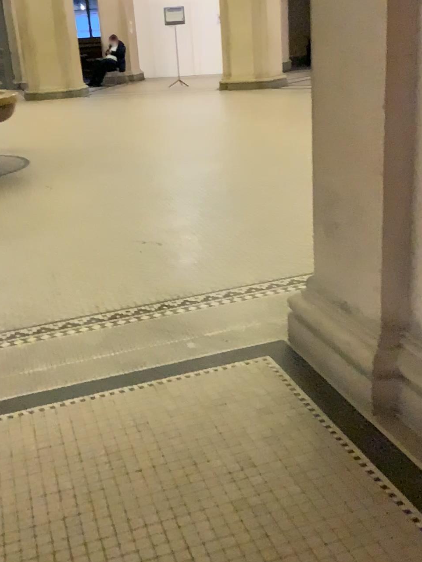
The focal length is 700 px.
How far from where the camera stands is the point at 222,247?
4462 millimetres

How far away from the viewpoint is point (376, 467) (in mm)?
2215

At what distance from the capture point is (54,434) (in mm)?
2527

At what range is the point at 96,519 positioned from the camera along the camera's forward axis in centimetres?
207

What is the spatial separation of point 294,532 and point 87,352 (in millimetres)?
1502

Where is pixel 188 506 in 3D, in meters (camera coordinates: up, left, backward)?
(-0.67, 0.07, -2.09)

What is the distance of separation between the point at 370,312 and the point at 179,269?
1741 millimetres

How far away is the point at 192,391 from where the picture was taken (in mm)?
2769

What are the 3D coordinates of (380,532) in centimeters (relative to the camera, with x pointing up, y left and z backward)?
(-70, -47, -195)

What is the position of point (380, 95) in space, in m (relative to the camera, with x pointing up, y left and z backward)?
(0.60, -0.55, -2.25)

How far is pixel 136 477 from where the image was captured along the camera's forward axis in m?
2.25

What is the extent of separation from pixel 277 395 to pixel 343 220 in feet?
2.35

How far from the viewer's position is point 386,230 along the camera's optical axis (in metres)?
2.41

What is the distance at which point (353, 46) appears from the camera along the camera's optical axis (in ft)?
7.65

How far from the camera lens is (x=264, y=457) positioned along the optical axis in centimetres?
231
